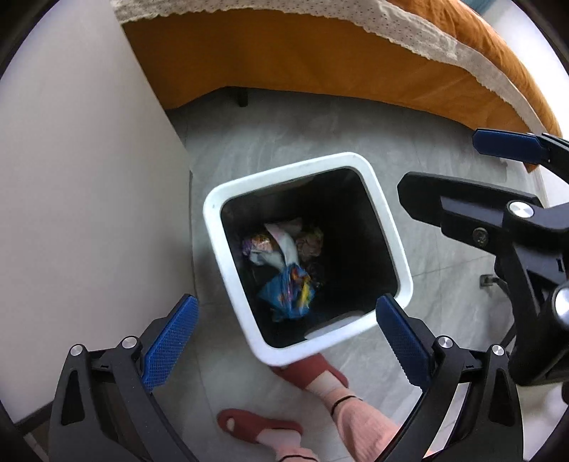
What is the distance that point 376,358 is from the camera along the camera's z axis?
0.517 metres

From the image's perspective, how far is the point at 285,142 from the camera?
0.567 meters

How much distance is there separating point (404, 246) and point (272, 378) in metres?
0.517

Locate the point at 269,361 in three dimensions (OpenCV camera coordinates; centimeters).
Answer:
(-1.6, 13.6, 21.1)

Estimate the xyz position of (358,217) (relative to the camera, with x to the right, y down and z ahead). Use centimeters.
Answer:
(10.7, -2.8, 30.3)

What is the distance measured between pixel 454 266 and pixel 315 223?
0.548 meters

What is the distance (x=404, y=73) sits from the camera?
1.169 feet

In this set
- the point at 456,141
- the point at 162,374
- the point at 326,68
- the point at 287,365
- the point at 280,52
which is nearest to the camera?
the point at 162,374

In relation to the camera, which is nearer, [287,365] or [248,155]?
[287,365]

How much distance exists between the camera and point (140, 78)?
0.583 feet

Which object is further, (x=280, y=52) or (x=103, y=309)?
(x=280, y=52)

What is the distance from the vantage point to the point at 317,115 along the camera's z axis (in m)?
0.590

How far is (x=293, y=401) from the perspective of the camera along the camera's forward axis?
0.472 meters

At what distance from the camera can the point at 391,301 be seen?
0.094 metres

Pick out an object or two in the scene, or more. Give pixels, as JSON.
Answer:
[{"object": "blue wrapper", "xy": [289, 291]}]

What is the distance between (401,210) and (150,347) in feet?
2.175

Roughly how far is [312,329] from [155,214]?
0.268 metres

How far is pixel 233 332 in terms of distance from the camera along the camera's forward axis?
0.488 meters
